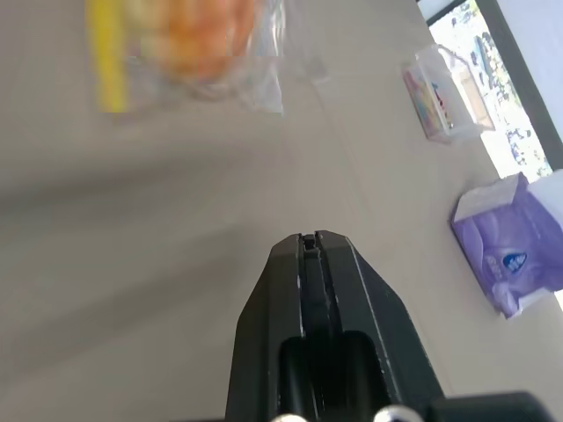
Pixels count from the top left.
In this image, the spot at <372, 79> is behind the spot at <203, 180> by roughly 167 millimeters.
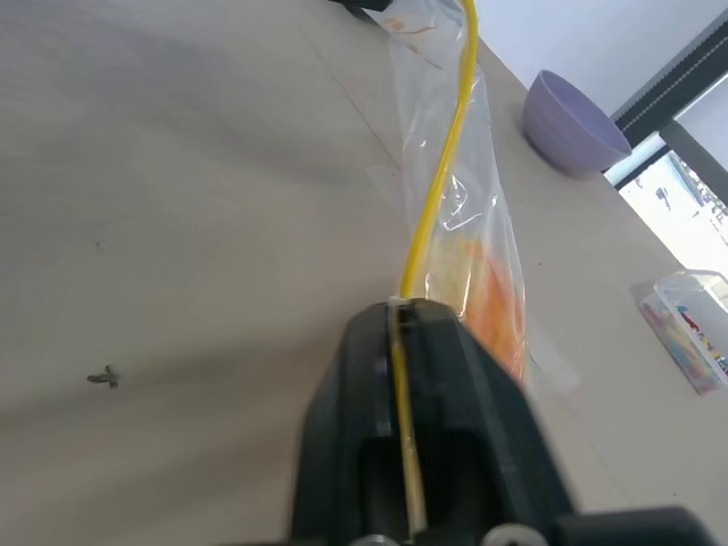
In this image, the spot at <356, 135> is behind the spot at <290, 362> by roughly 114 millimeters.
